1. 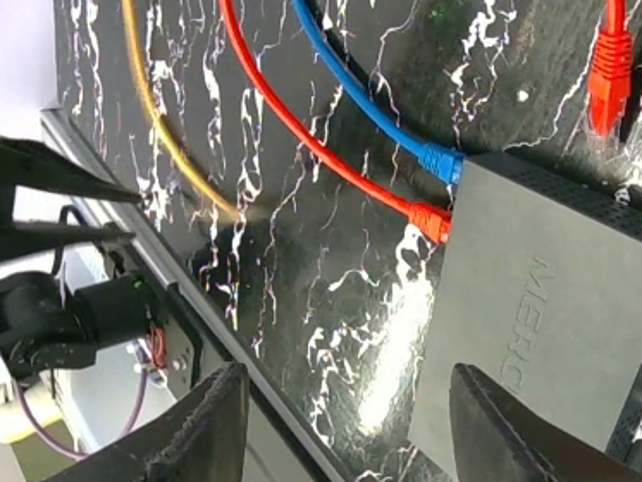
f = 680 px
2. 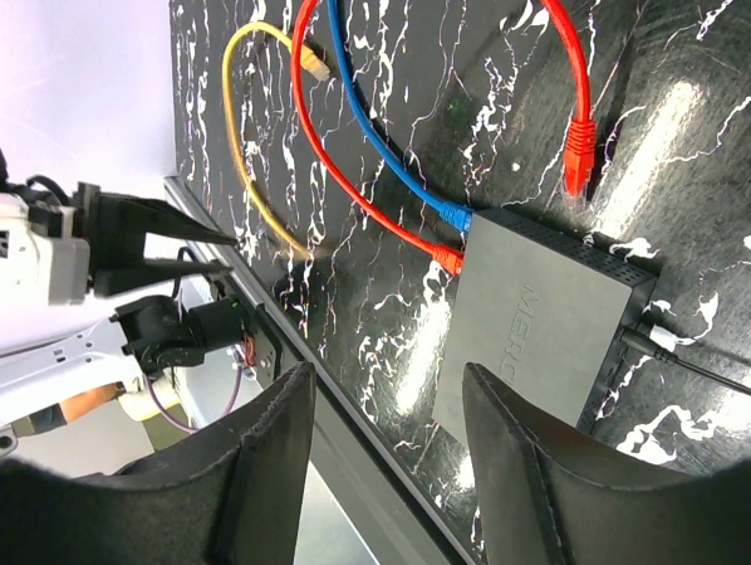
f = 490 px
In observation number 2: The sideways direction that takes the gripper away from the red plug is left.
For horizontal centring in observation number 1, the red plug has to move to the left.
